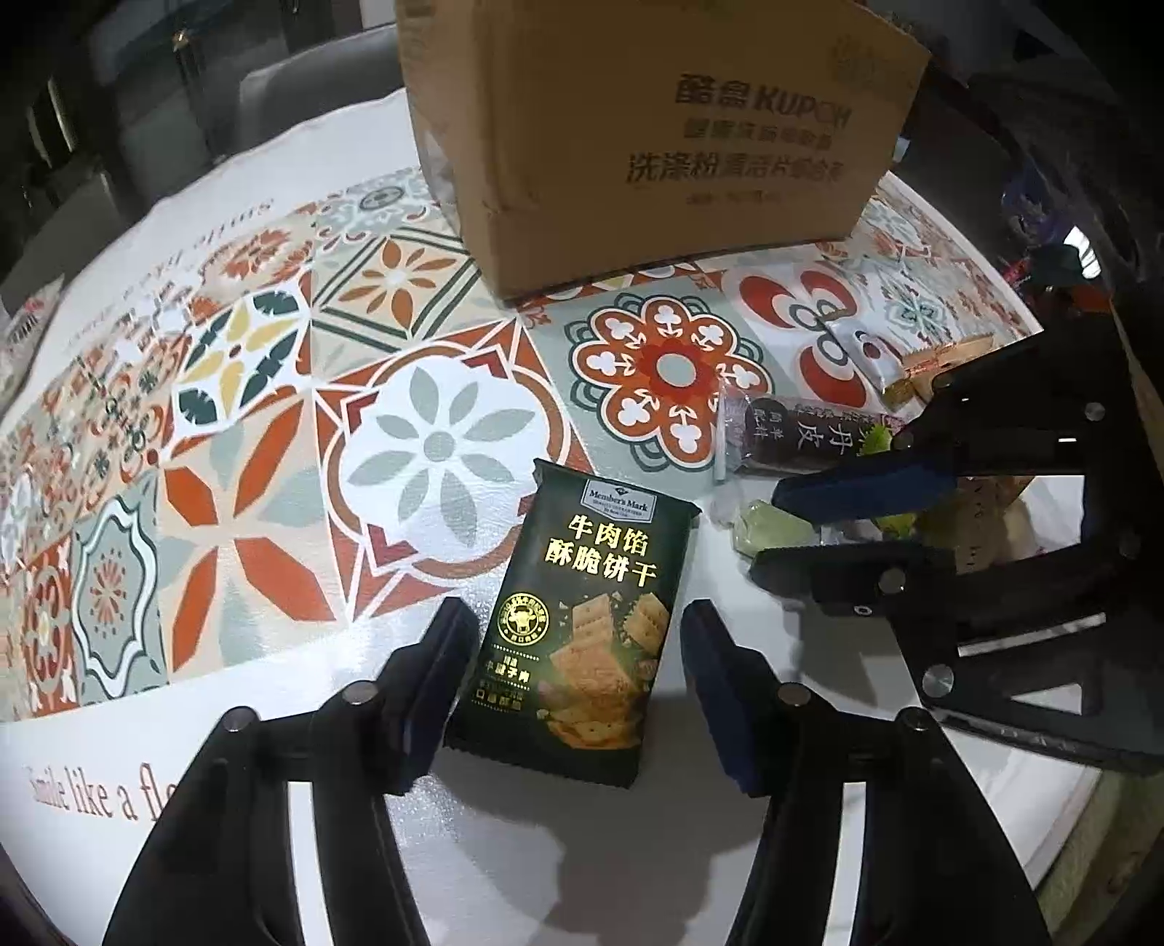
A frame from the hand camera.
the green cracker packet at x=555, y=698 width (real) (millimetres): 46
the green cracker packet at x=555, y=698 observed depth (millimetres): 107
